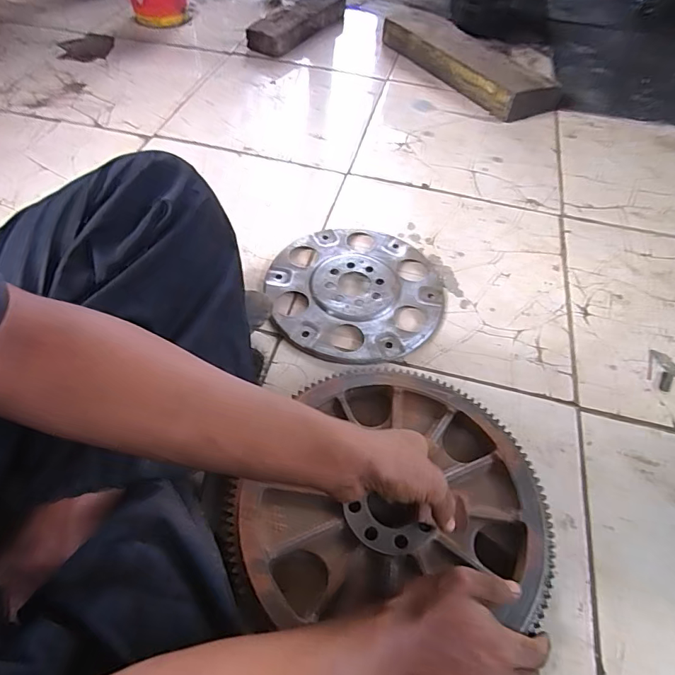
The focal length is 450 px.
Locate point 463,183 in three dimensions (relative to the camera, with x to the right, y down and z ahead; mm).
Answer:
(244, -298, 863)

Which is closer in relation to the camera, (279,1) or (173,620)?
(173,620)

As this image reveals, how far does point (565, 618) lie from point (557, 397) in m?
0.26

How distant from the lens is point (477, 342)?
2.092ft

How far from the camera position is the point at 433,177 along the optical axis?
87.3cm

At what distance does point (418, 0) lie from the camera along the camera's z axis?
143.6cm

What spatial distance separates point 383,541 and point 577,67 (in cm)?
128.8

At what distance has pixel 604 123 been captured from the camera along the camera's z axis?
0.99 metres

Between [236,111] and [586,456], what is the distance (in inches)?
37.33

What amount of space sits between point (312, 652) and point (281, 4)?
5.318ft

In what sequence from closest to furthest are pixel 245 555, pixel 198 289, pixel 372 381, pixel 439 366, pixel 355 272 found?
pixel 245 555 → pixel 198 289 → pixel 372 381 → pixel 439 366 → pixel 355 272

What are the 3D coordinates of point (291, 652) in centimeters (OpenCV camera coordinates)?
(-2.9, 19.5, 27.5)

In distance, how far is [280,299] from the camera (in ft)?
2.19

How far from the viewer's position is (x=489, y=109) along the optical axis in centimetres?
101.3

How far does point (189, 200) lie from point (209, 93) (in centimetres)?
72.6

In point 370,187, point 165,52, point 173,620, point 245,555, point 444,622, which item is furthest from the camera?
point 165,52

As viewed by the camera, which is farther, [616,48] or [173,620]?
[616,48]

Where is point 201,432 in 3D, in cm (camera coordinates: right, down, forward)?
(-9.3, 6.5, 30.3)

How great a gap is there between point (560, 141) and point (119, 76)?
102.8 cm

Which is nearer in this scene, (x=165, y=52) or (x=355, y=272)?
(x=355, y=272)

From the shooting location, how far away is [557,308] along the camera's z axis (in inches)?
26.71

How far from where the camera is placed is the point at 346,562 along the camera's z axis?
1.389 feet

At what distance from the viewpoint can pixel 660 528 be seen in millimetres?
488
